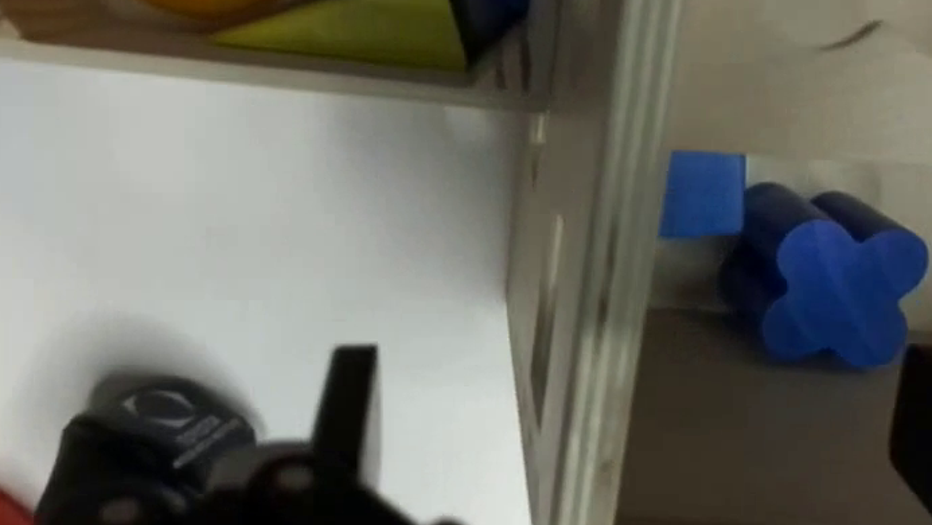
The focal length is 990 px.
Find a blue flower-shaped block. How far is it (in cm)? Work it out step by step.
Location: (822, 272)
Endpoints: (732, 254), (900, 302)
Apparent size = √((900 - 732)² + (302 - 254)²) = 175 px
Physical size ≈ 4.4 cm
Depth = focal length × physical size / apparent size = 990 × 4.4 / 175 = 24.9 cm
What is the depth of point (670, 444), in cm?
20.8
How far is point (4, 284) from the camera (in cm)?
29.0
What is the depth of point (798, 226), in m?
0.241
